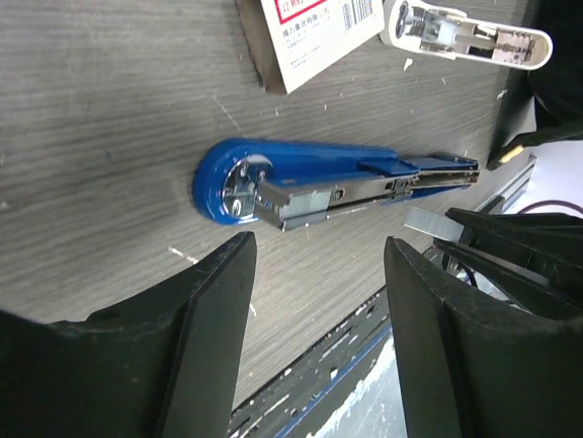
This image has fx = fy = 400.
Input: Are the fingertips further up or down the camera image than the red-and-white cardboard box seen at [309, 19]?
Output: Down
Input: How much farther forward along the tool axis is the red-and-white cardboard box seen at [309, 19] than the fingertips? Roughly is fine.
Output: Approximately 7 cm
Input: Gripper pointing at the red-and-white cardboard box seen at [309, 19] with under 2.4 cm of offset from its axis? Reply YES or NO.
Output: NO
